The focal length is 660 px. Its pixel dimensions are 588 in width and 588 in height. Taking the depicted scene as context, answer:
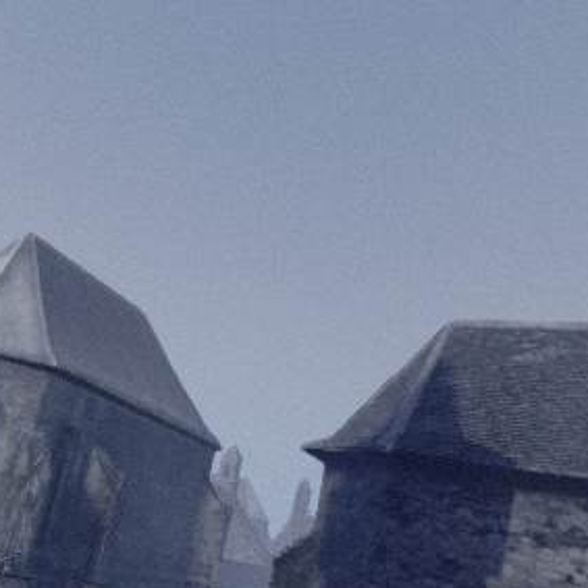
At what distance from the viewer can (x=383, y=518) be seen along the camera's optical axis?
15681 millimetres

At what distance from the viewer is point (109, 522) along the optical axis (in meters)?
17.6

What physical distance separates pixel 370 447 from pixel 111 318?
11.2 metres

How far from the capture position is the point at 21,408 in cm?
1651

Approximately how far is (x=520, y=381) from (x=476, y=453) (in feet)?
10.3

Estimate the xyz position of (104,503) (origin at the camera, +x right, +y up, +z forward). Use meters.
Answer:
(-5.43, -6.09, 17.89)

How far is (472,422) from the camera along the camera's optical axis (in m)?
16.3

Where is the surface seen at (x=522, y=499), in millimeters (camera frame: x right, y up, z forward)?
(4830, -4563, 14856)

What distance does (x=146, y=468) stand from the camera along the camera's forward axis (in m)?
21.3

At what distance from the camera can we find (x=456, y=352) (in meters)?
19.2

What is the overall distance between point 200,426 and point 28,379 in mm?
9427

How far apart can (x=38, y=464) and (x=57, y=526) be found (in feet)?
10.4

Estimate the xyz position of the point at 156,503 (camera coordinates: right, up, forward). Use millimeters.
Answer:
(-4753, -7336, 21797)

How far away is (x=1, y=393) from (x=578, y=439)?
1380cm

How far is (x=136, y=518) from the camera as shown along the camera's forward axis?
20.7 metres

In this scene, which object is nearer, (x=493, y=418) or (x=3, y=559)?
(x=3, y=559)

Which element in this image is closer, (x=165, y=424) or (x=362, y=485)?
(x=362, y=485)

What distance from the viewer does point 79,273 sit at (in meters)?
22.6

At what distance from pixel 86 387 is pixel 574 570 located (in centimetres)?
1281

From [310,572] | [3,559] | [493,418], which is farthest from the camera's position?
[310,572]

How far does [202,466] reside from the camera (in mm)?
24627

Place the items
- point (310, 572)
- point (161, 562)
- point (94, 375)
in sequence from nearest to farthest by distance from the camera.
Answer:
point (310, 572) → point (94, 375) → point (161, 562)

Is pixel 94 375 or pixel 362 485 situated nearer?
pixel 362 485
